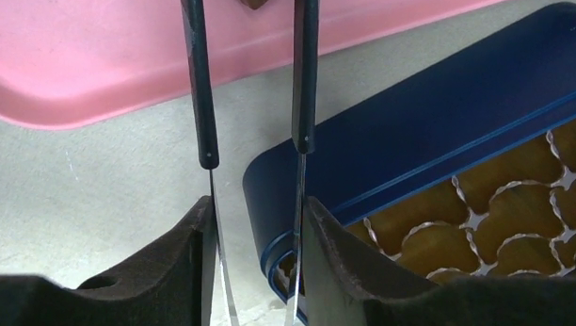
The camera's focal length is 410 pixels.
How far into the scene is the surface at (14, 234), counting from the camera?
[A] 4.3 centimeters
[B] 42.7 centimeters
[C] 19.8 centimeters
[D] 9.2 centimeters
[C] 19.8 centimeters
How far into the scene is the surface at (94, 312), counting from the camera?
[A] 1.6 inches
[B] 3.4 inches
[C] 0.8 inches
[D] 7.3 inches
[A] 1.6 inches
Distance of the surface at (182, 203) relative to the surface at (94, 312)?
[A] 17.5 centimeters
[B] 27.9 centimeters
[A] 17.5 centimeters
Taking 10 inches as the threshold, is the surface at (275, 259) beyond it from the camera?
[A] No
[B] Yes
[A] No
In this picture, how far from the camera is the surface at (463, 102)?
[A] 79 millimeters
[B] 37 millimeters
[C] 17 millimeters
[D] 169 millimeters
[D] 169 millimeters
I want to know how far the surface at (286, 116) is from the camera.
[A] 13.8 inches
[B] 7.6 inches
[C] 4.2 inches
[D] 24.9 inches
[B] 7.6 inches
